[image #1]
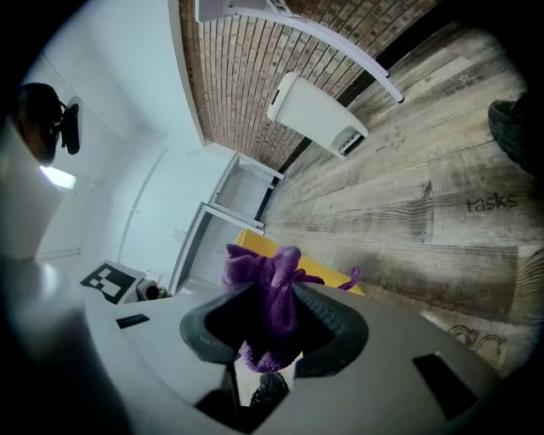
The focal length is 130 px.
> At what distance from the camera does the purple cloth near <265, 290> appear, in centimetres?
10
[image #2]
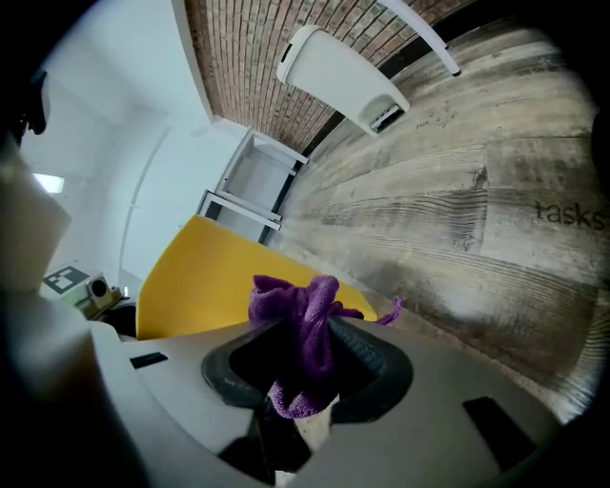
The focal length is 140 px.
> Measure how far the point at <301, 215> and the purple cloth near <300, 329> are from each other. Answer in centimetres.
80
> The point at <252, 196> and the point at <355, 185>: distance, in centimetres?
171
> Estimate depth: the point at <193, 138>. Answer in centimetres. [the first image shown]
162
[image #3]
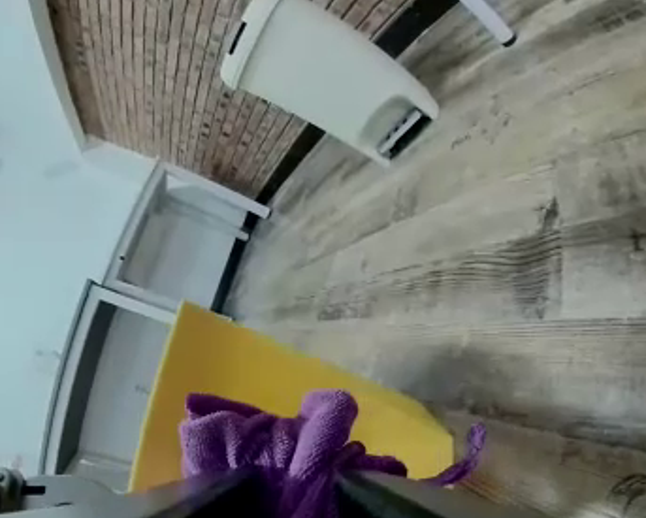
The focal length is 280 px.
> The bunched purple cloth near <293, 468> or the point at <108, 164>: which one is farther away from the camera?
point at <108, 164>
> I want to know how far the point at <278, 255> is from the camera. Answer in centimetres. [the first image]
11
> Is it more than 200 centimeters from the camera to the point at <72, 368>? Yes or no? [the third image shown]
No.
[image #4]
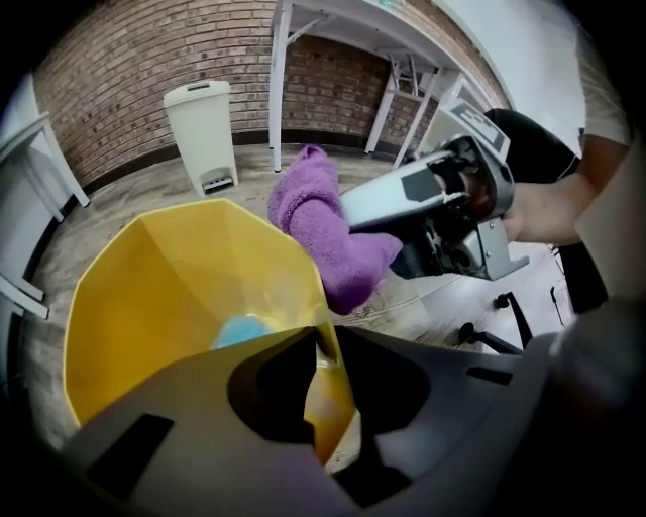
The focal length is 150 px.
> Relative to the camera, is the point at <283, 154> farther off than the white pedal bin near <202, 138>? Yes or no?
Yes.
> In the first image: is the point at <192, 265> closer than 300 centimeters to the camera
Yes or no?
Yes.
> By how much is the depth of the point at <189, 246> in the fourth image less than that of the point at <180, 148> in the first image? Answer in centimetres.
160
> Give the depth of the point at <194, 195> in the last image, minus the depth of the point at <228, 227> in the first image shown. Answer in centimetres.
-143
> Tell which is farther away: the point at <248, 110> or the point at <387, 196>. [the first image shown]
point at <248, 110>
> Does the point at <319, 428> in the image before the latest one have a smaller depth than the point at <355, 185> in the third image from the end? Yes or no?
Yes.
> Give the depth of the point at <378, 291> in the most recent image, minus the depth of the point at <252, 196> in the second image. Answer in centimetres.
-140
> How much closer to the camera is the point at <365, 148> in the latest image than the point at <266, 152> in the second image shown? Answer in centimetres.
55
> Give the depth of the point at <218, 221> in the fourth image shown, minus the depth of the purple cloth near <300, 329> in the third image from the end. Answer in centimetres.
3
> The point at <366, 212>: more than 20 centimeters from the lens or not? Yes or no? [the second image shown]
Yes.
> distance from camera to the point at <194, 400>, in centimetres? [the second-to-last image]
10
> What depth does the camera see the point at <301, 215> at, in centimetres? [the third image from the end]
86
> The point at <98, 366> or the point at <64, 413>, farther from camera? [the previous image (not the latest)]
point at <98, 366>
